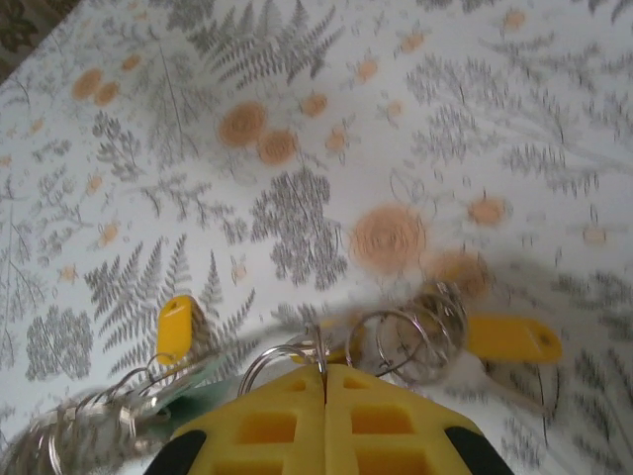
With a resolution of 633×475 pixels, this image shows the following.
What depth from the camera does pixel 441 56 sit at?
249 mm

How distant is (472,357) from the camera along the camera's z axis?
0.572ft

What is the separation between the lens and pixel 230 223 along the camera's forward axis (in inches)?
10.10

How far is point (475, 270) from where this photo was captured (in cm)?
19.2

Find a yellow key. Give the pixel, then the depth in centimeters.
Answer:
[175, 330], 23.0 centimeters

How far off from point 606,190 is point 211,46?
0.317 m

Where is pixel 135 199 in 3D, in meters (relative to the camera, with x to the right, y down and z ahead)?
(-0.143, -0.029, 0.298)

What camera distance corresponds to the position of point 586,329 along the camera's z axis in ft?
0.548

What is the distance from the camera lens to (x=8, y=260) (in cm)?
32.3

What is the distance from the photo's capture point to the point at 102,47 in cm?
40.6

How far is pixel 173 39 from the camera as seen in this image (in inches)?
14.36

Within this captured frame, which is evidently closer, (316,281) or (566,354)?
(566,354)

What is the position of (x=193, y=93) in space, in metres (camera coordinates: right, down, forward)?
(-0.106, -0.121, 0.323)

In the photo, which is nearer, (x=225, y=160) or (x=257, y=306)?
(x=257, y=306)

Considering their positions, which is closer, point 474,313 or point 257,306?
point 474,313

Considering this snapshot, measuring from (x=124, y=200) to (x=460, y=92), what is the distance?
0.256m

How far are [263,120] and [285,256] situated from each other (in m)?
0.111

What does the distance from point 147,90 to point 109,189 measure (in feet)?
0.332
